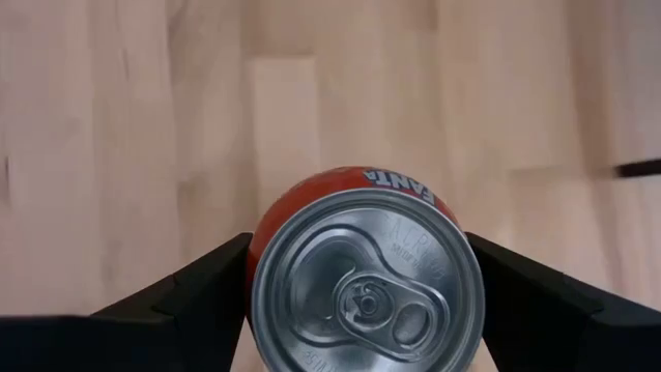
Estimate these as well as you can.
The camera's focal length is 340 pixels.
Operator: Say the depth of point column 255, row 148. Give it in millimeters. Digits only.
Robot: 215
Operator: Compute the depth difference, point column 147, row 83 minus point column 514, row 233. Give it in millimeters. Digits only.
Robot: -36
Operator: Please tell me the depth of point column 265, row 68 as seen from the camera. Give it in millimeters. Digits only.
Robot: 219
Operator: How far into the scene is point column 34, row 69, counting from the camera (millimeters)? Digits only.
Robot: 196
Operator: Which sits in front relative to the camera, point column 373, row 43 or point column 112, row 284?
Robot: point column 112, row 284
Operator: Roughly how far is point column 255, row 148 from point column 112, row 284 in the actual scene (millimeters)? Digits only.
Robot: 116
